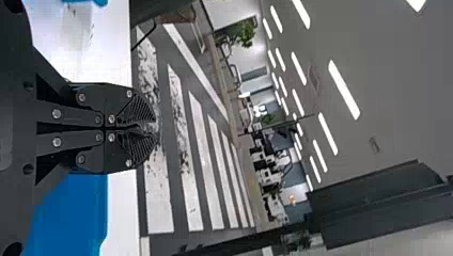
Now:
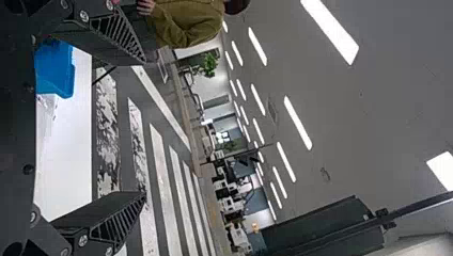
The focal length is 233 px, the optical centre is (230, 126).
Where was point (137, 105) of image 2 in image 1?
[176, 72]
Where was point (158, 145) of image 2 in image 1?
[197, 112]
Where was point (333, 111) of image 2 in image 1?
[389, 73]
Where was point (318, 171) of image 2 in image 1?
[367, 141]
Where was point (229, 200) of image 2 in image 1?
[267, 171]
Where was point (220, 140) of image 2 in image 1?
[257, 113]
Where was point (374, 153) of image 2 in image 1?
[440, 118]
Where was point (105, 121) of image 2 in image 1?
[147, 84]
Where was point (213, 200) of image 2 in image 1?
[251, 170]
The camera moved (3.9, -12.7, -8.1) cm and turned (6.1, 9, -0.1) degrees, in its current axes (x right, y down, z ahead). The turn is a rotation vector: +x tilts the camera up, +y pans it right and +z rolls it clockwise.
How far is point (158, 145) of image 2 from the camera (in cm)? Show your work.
Same point in image 1: (197, 112)
Lens distortion: small
With the camera's turn undone = (197, 112) rotated by (-6.1, -9, 0.1) degrees = (159, 137)
Parallax in y = 137 − 145 = -8 px, too small to triangulate
Depth by eye ≈ 400.5 cm
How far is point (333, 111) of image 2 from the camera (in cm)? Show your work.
Same point in image 1: (389, 73)
Lens distortion: small
With the camera's turn undone = (389, 73) rotated by (-6.1, -9, 0.1) degrees = (338, 102)
Parallax in y = 102 − 111 = -9 px, too small to triangulate
Depth by eye ≈ 333.5 cm
